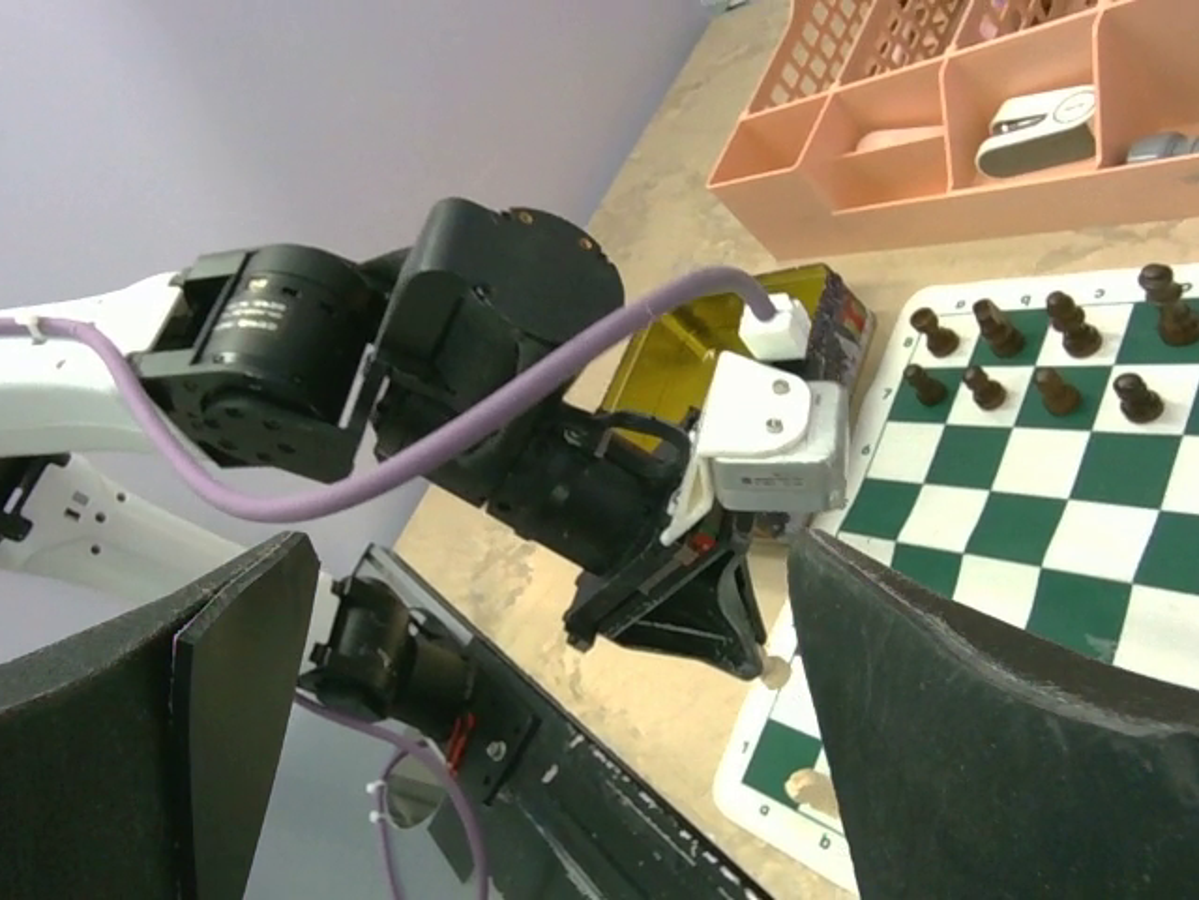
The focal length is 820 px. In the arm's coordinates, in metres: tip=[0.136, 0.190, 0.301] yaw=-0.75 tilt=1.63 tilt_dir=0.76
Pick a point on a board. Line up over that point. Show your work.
Board: at (1136, 539)
Going straight down, the gripper lands at: (1111, 883)
Gap right in the image ≈ 0.066 m
Gap up in the image ≈ 0.124 m
Image right, in the arm's axes = (cos(yaw), sin(yaw)) = (cos(-0.75), sin(-0.75)) = (0.732, -0.682)
Image up, in the arm's axes = (-sin(yaw), cos(yaw)) = (0.682, 0.732)
Move = gap right * image right + gap up * image up = 0.066 * (0.732, -0.682) + 0.124 * (0.682, 0.732) = (0.133, 0.046) m
New position = tip + move = (0.136, 0.190) + (0.133, 0.046) = (0.269, 0.236) m
Distance to move = sqrt(0.133^2 + 0.046^2) = 0.141 m
Already lined up (within 0.02 m)? 0.141 >= 0.02, so no
